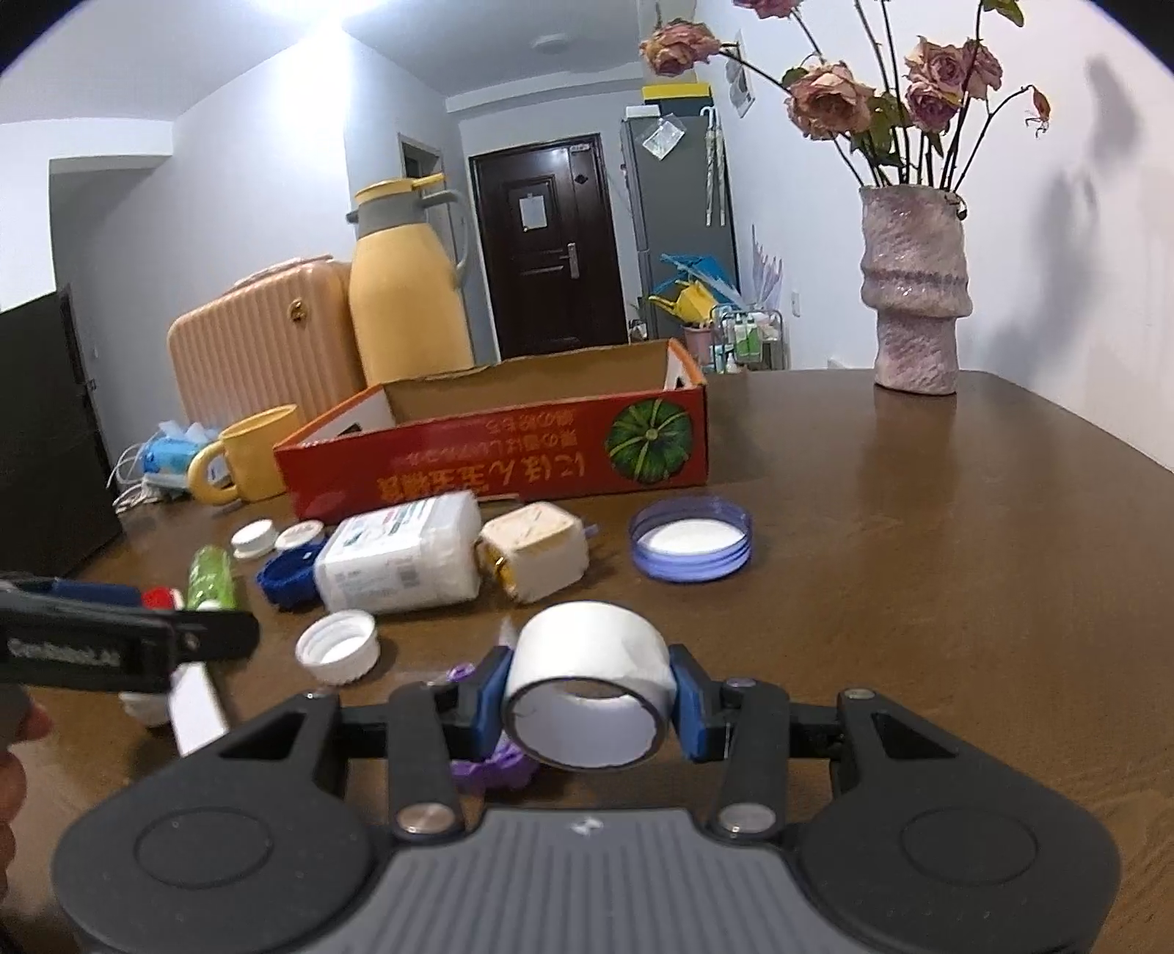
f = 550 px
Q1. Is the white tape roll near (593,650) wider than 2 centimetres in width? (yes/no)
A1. yes

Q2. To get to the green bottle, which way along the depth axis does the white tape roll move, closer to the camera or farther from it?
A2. farther

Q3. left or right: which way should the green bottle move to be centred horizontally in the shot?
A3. right

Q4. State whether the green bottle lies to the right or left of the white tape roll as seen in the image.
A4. left

